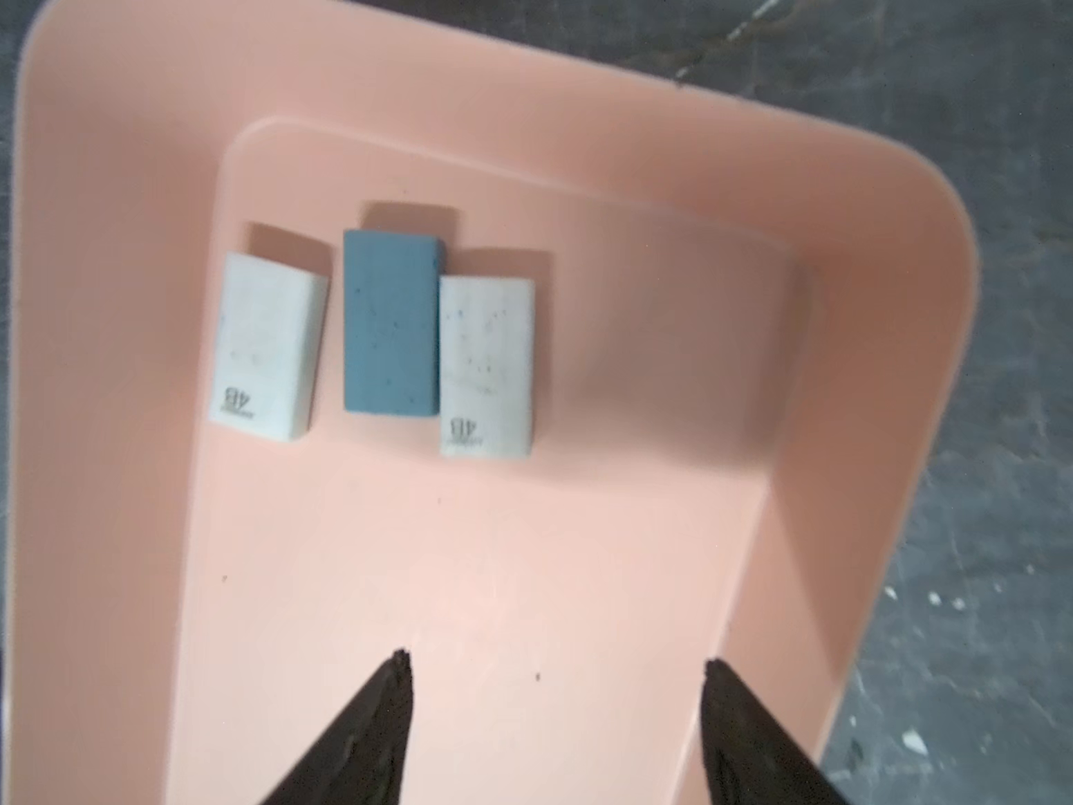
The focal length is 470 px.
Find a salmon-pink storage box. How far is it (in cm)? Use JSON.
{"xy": [740, 246], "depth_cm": 12.7}
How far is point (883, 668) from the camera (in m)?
0.15
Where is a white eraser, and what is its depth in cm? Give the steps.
Position in the image: (270, 326)
Edges: (254, 433), (278, 263)
Span in the image = √((278 − 254)² + (433 − 263)²) = 172 px
Physical span ≈ 4.4 cm
Distance from the camera = focal length × physical span / span in the image = 470 × 4.4 / 172 = 12.0 cm
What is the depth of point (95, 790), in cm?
13.8
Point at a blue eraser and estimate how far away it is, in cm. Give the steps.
Position in the image: (390, 263)
Edges: (344, 321), (436, 325)
Span in the image = √((436 − 344)² + (325 − 321)²) = 92 px
Physical span ≈ 2.4 cm
Distance from the camera = focal length × physical span / span in the image = 470 × 2.4 / 92 = 12.3 cm
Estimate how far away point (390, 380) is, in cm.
12.6
